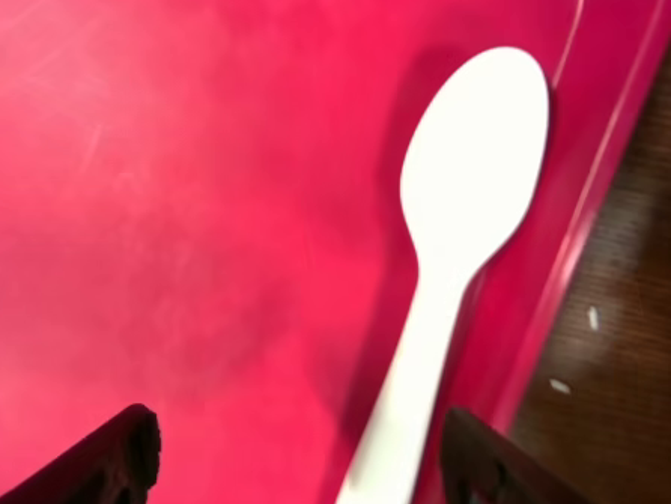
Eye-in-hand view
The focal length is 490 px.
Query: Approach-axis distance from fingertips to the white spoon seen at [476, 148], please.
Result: 5.2 cm or so.
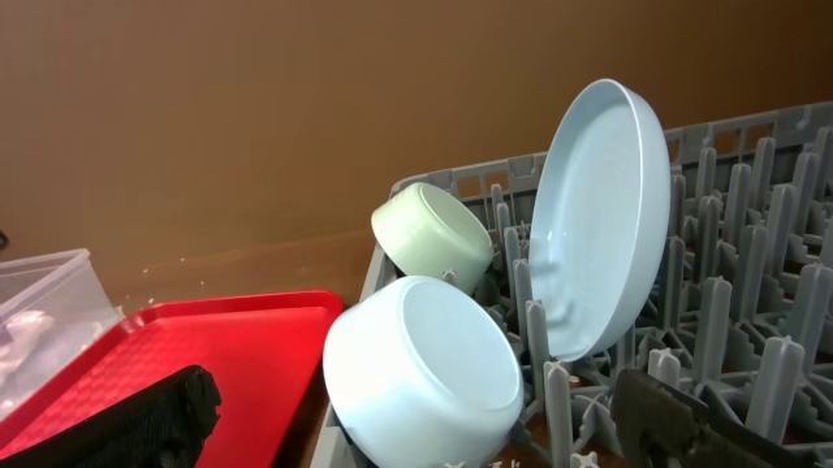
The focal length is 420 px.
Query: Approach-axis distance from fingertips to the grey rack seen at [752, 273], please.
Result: 18.9 cm or so.
